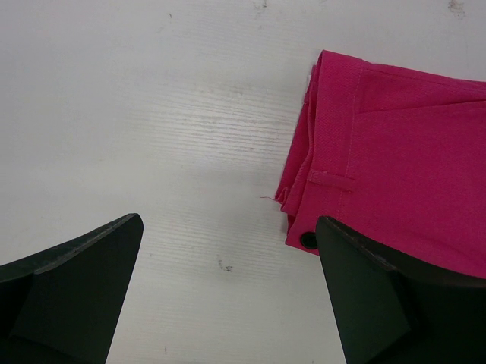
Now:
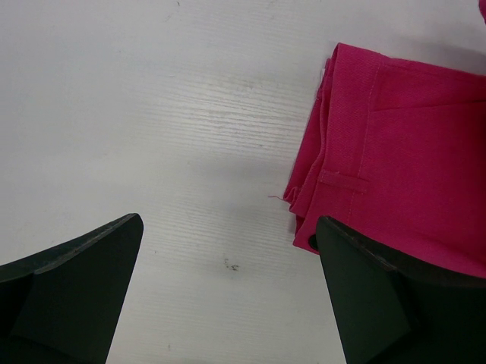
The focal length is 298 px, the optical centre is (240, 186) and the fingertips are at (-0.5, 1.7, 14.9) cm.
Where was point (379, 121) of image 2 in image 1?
[364, 123]
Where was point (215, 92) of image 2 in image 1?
[206, 98]
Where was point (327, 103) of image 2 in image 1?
[314, 107]
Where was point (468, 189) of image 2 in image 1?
[452, 186]
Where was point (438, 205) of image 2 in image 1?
[425, 203]
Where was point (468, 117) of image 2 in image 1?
[448, 117]
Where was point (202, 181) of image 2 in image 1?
[195, 184]
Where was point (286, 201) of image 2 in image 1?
[278, 201]
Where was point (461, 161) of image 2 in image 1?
[444, 159]
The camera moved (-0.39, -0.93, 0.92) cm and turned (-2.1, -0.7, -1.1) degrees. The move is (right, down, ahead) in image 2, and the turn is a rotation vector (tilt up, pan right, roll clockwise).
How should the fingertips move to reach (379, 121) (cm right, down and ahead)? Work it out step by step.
In image 1: (364, 123)
Lens distortion: small
With the camera's turn undone = (364, 123) rotated by (2.1, 0.7, 1.1) degrees = (371, 114)
Parallax in x = 371 - 379 = -8 px, too small to triangulate
Depth: about 27.8 cm
Right of the camera = (x - centre x) * depth / focal length = (379 - 240) * 27.8 / 298 = 13.0 cm
Down from the camera = (y - centre y) * depth / focal length = (121 - 186) * 27.8 / 298 = -6.1 cm
From the fingertips = (right, down, depth) - fingertips = (13.0, -6.1, 27.8) - (-0.5, 1.7, 14.9) = (13.5, -7.8, 12.9) cm
Between the fingers? no
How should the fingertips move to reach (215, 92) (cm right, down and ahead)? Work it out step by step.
In image 1: (206, 98)
Lens distortion: small
With the camera's turn undone = (206, 98) rotated by (2.1, 0.7, 1.1) degrees = (211, 86)
Parallax in y = 86 - 92 = -6 px, too small to triangulate
Depth: about 29.3 cm
Right of the camera: about -2.5 cm
Down from the camera: about -9.4 cm
From the fingertips = (right, down, depth) - fingertips = (-2.5, -9.4, 29.3) - (-0.5, 1.7, 14.9) = (-2.0, -11.1, 14.4) cm
Between the fingers? no
